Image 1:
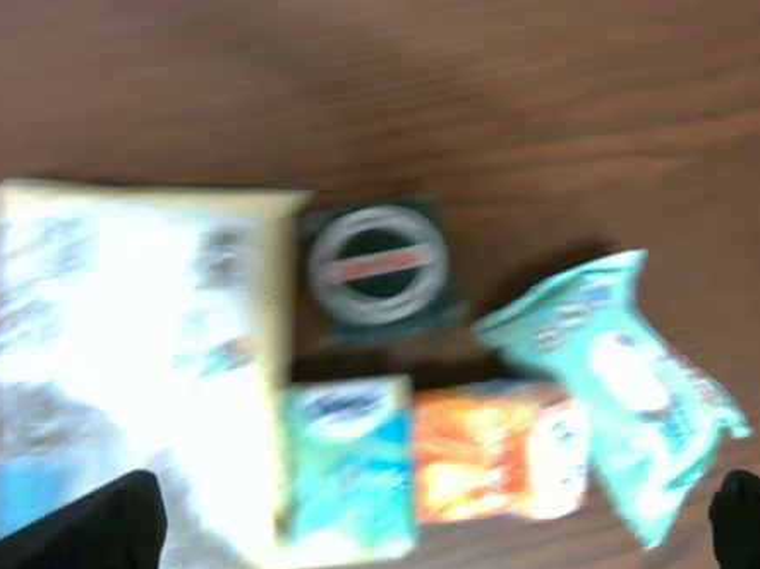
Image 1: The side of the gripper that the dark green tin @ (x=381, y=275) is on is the left.
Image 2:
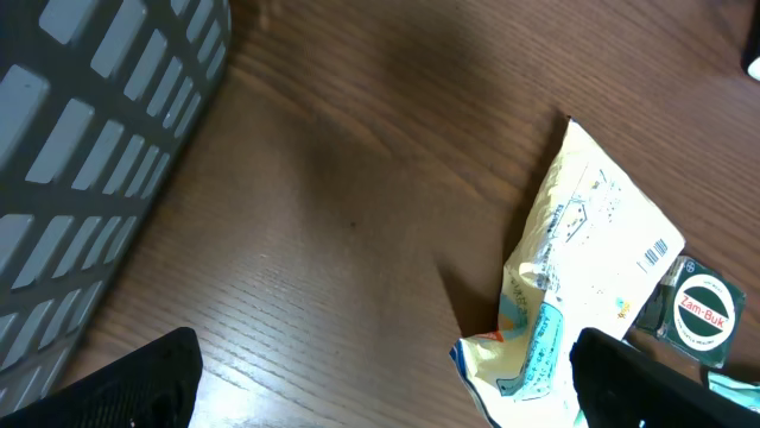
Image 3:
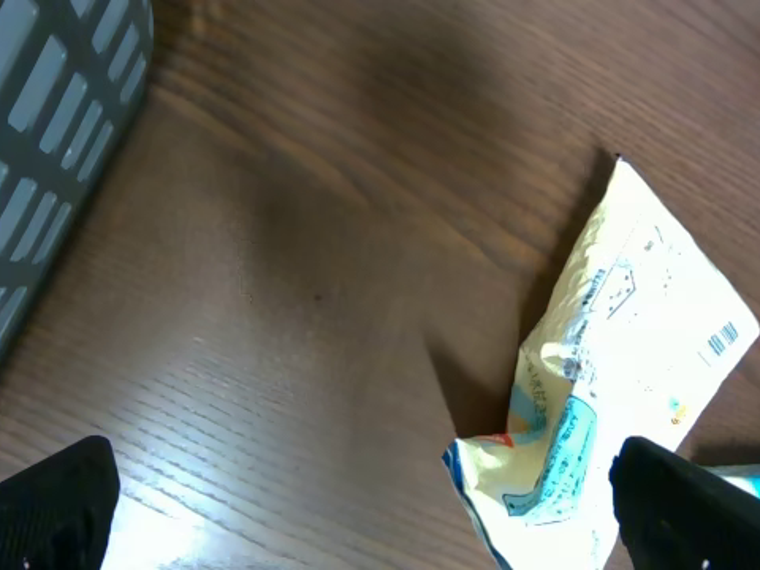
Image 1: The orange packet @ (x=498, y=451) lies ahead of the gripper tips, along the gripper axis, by eleven centimetres.
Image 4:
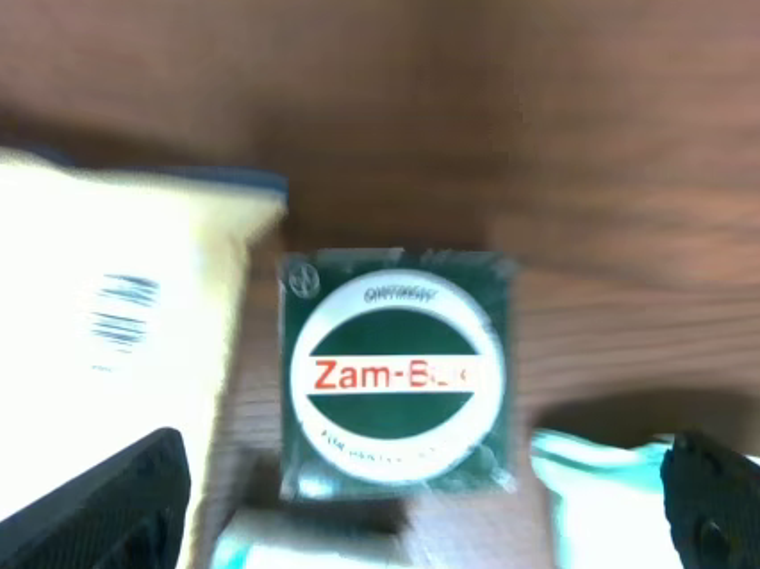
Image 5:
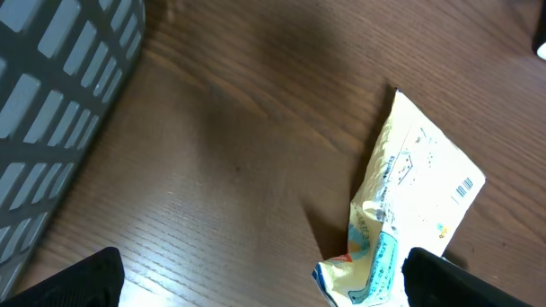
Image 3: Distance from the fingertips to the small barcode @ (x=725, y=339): twenty-six centimetres.
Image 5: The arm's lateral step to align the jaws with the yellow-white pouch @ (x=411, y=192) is thirteen centimetres right.
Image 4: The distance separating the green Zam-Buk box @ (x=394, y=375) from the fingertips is five centimetres.
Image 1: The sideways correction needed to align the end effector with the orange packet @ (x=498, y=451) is three centimetres right.
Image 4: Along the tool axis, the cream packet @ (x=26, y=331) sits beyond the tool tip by three centimetres.
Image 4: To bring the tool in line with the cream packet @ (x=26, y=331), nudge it left.
